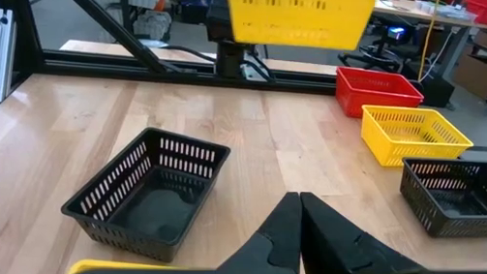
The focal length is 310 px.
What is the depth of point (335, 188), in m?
0.44
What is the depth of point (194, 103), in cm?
56.1
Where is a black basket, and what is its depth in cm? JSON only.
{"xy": [136, 206], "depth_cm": 35.2}
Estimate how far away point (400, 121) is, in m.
0.56
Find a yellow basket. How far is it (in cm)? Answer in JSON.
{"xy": [405, 133], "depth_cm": 57.8}
